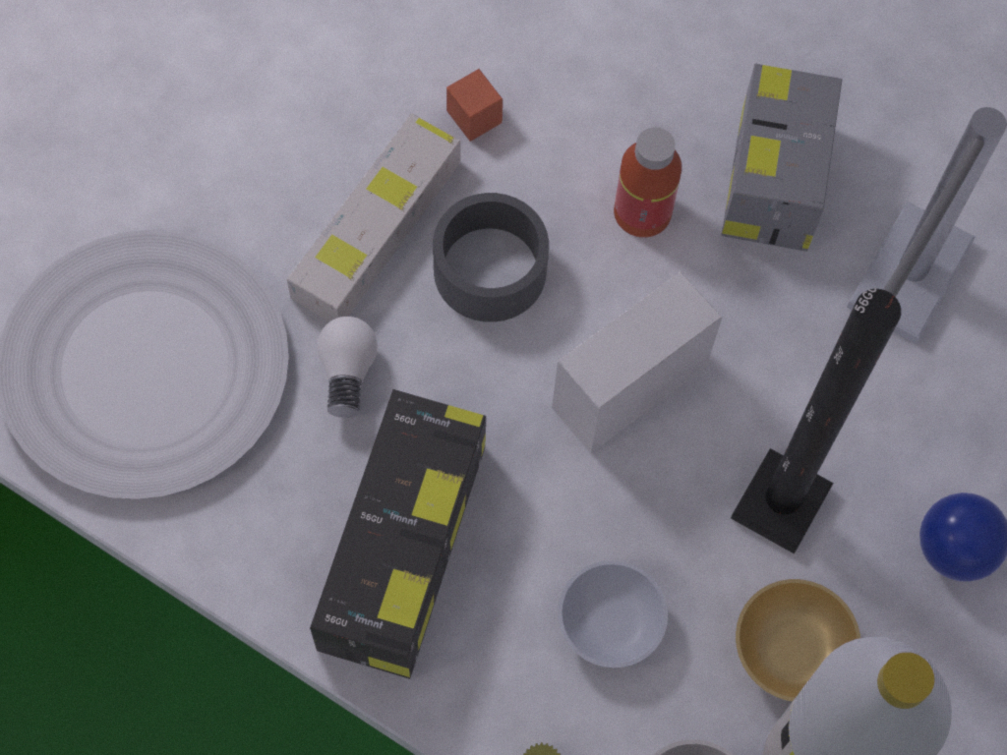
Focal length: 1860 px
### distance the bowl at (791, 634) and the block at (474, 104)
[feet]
1.6 ft

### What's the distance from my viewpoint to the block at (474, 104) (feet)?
5.0 ft

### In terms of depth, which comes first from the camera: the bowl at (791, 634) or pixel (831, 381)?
Pixel (831, 381)

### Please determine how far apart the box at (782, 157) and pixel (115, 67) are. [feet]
1.9 ft

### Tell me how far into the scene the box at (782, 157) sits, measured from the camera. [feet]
4.8 ft

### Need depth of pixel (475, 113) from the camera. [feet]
5.0 ft

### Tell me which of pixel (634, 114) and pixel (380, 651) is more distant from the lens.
Pixel (634, 114)

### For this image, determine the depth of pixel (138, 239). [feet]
4.9 ft

